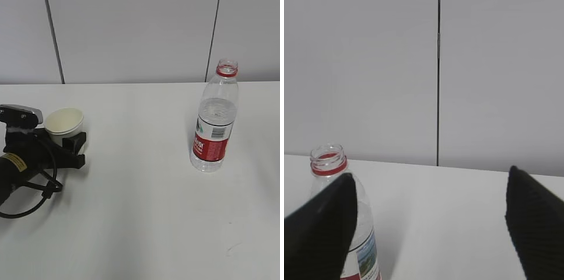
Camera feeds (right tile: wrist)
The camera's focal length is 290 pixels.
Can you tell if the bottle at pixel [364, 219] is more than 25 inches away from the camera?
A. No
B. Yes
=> A
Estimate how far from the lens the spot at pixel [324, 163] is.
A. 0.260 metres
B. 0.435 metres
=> A
